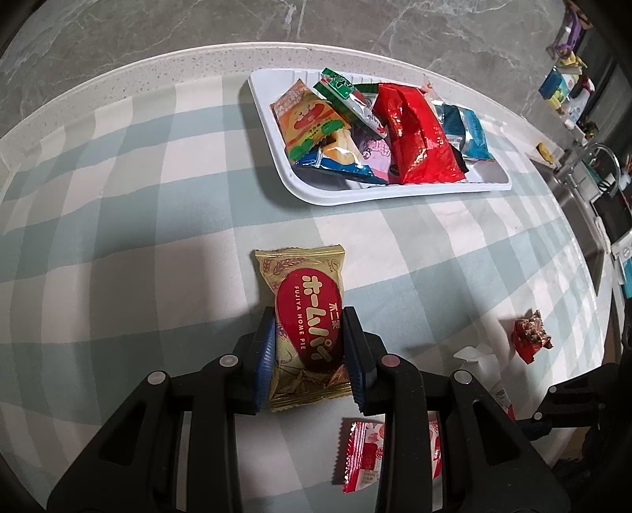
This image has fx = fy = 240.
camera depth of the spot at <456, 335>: 143 millimeters.
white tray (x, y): <312, 190>
